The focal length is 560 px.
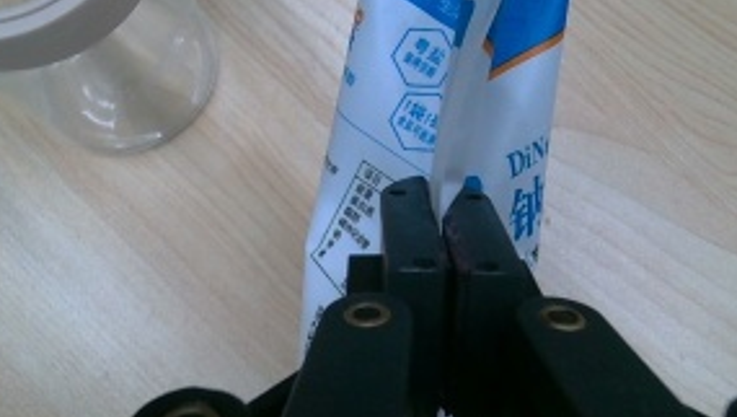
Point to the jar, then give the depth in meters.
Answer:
(45,14), 0.150 meters

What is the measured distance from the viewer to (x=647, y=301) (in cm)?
22.3

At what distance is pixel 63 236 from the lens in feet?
0.751

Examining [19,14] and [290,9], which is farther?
[290,9]

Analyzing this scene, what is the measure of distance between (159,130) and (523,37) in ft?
0.541

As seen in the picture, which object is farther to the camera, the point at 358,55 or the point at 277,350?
the point at 277,350

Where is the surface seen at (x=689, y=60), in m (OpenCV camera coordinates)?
(0.145, -0.067, 0.249)

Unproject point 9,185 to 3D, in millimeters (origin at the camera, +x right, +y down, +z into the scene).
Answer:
(-147, -10, 234)

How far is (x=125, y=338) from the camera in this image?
219 millimetres

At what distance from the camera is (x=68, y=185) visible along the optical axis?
0.234 m

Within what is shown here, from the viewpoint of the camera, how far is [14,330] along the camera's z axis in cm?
22.0

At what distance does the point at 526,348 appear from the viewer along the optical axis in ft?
0.224

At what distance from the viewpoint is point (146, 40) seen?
182 millimetres

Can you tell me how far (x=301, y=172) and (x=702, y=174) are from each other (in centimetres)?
17.1

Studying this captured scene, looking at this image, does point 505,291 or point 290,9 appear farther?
point 290,9

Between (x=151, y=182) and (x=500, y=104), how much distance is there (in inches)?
6.59

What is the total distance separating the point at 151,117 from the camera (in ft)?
0.716

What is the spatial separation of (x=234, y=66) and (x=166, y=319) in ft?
0.363
